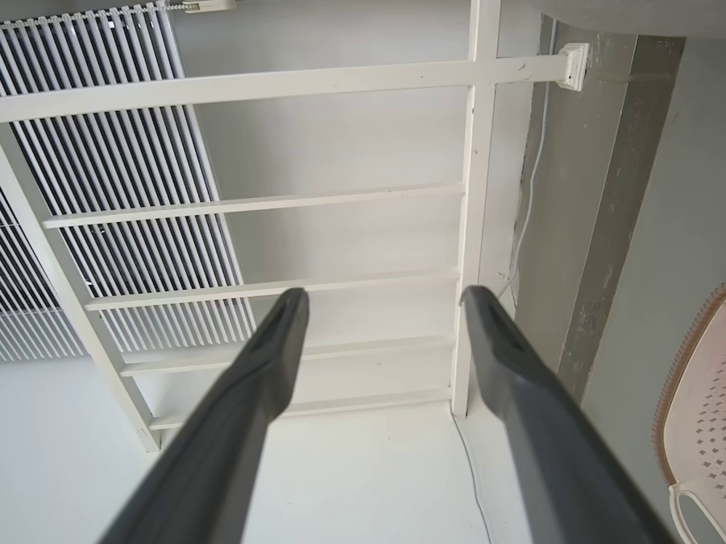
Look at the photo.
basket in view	Yep
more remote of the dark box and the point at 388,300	Not in this picture
